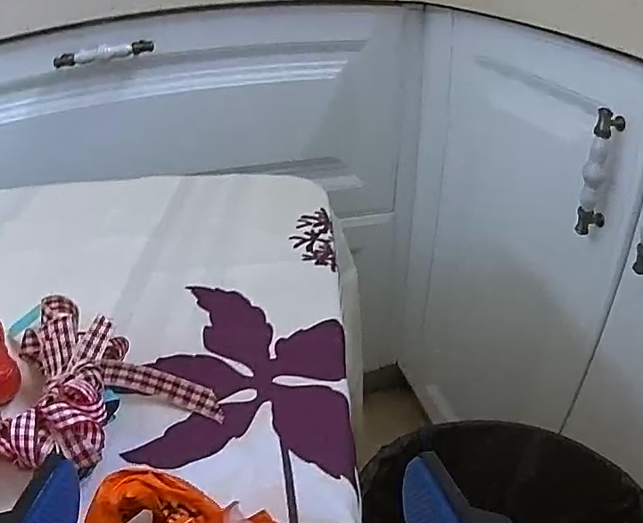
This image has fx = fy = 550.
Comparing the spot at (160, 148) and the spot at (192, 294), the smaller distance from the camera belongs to the spot at (192, 294).
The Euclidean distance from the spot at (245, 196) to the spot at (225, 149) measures 34.2 centimeters.
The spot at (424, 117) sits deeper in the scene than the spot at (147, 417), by 56.6 centimeters.
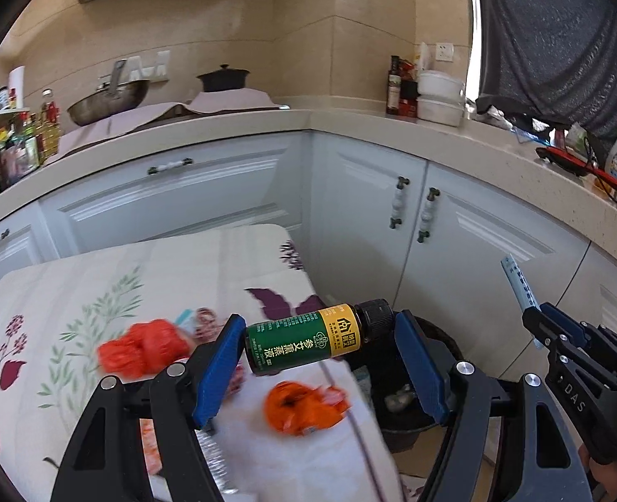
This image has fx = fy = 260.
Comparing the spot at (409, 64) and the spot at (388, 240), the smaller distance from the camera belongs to the spot at (388, 240).
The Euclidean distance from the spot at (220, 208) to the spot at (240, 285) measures 44.2 centimeters.
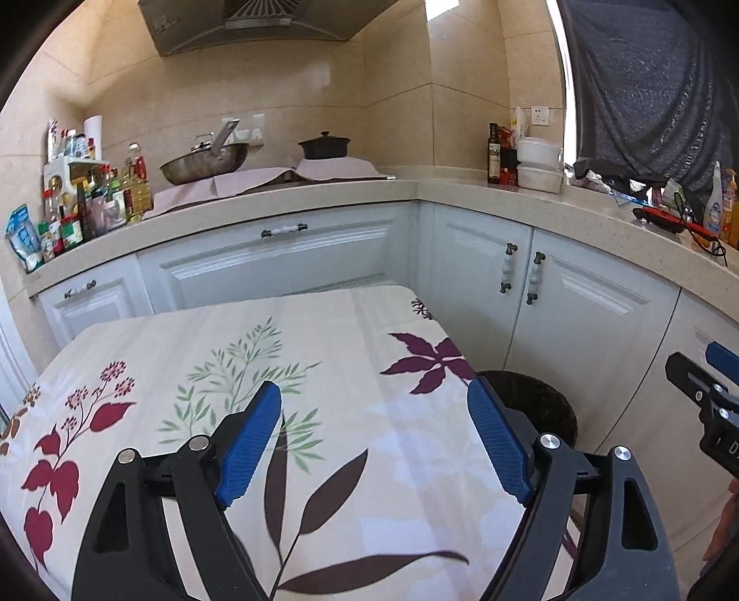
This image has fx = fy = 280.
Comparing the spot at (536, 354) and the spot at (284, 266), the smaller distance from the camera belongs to the spot at (536, 354).
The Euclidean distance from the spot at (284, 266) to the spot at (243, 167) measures 64.0 centimeters.
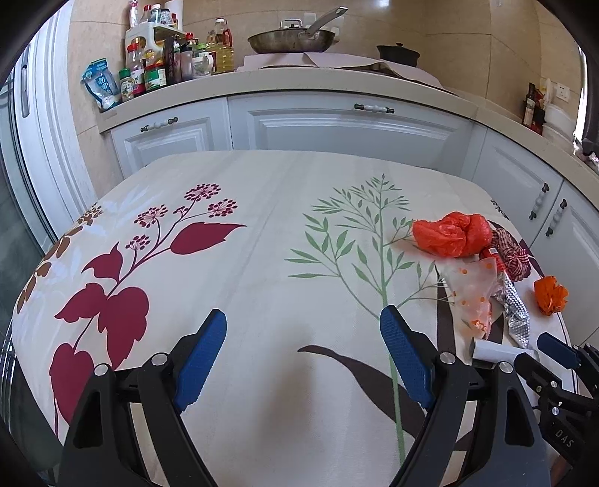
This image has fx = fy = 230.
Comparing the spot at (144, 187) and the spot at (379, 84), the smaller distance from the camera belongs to the spot at (144, 187).
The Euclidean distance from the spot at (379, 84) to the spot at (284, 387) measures 66.9 centimeters.
